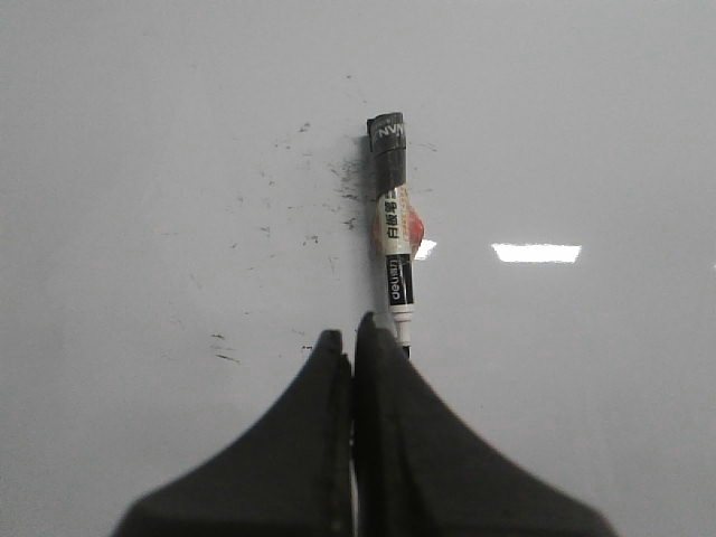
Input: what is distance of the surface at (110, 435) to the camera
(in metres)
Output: Roughly 0.316m.
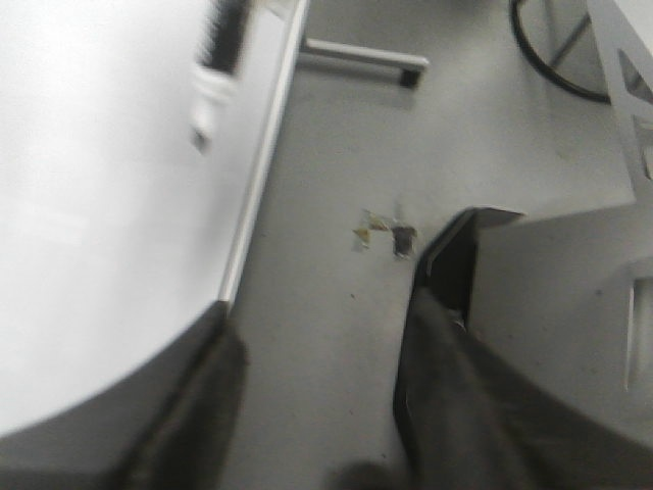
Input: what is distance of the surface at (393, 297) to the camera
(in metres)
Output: Roughly 1.055m.
